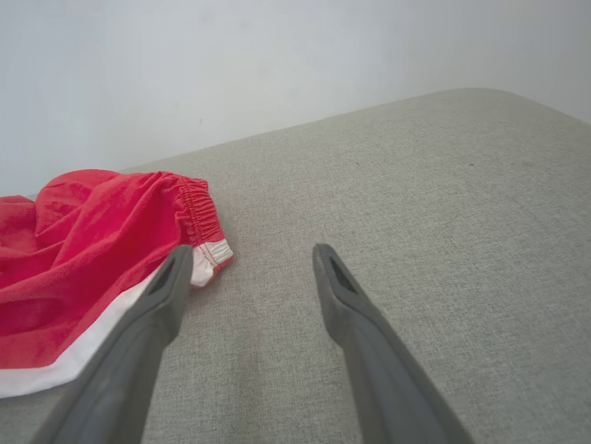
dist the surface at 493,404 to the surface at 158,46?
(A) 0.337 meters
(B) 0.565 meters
B
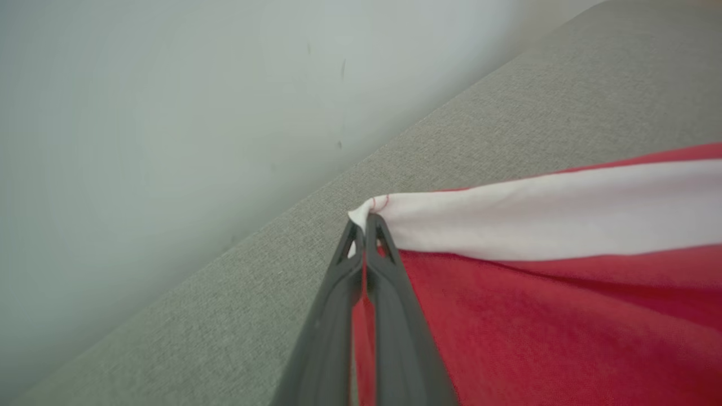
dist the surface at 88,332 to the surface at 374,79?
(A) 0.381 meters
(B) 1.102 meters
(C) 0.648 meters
A
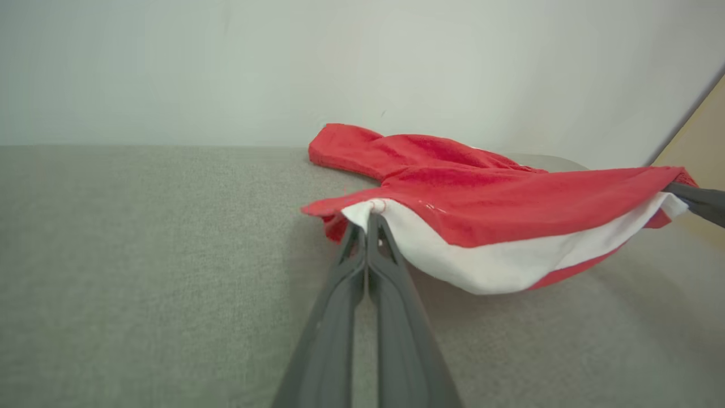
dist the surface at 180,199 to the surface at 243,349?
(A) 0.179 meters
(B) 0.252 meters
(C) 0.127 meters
C
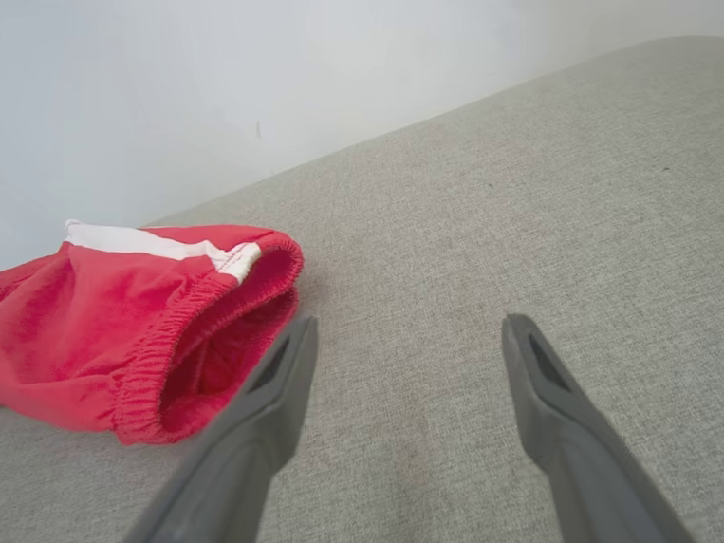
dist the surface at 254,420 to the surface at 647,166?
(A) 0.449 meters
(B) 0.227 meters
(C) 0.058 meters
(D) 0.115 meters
B
